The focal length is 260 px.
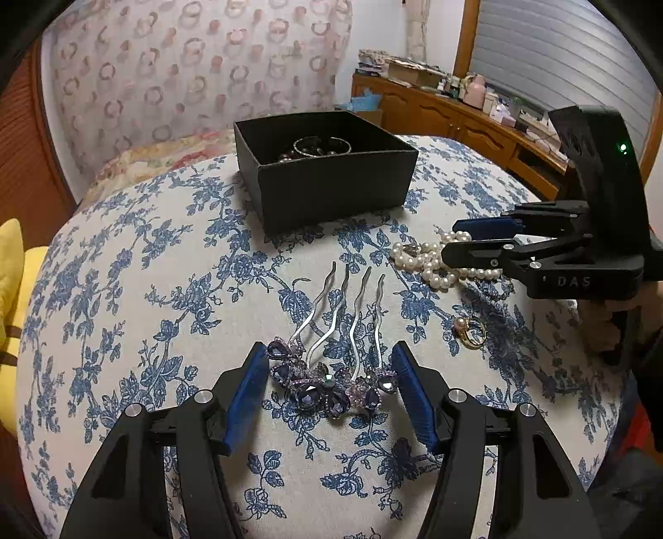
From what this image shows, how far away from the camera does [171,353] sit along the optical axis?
120mm

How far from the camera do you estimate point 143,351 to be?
11.8 cm

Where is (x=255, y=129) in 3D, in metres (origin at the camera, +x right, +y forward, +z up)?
(-0.078, 0.219, 0.156)

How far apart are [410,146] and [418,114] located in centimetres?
160.4

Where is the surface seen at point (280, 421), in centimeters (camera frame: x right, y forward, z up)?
(-2.4, 10.6, -6.6)

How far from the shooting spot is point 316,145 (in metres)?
0.26

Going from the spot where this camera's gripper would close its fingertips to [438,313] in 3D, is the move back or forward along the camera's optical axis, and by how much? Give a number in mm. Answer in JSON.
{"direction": "forward", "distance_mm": 22}

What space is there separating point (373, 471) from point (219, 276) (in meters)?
0.15

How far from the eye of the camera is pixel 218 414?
0.07 meters

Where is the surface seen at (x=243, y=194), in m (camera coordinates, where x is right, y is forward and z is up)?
(-0.082, 0.217, 0.081)

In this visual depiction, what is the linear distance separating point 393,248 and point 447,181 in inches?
6.49

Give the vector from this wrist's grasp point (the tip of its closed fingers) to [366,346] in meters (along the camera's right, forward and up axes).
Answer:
(0.019, 0.005, 0.000)

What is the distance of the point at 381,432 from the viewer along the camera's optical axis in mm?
106

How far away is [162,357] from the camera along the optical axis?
11.8 cm

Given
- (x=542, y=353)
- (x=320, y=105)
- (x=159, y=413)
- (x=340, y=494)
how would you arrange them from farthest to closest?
(x=320, y=105)
(x=542, y=353)
(x=340, y=494)
(x=159, y=413)

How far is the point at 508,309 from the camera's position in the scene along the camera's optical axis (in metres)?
0.16

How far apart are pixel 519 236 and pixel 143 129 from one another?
7.067 ft

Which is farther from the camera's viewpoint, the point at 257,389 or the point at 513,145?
the point at 513,145

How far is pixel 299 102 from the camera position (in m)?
1.69

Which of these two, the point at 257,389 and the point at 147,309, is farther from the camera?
the point at 147,309

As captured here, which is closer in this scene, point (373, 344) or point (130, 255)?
point (373, 344)

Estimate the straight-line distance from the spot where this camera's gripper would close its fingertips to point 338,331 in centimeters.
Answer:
1.3

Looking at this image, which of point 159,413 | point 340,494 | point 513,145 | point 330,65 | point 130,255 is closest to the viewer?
point 159,413

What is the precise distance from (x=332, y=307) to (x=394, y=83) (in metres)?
1.95

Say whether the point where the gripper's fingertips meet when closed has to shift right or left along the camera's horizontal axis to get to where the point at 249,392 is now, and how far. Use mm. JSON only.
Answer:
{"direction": "left", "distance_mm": 30}

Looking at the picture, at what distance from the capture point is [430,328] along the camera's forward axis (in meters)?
0.14

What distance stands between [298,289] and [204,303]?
0.06 metres
